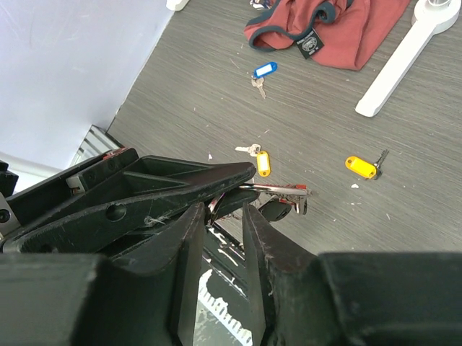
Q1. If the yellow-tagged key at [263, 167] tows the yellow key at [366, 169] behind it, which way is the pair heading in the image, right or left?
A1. Left.

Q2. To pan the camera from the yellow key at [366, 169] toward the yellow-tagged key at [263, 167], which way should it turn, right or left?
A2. Left.

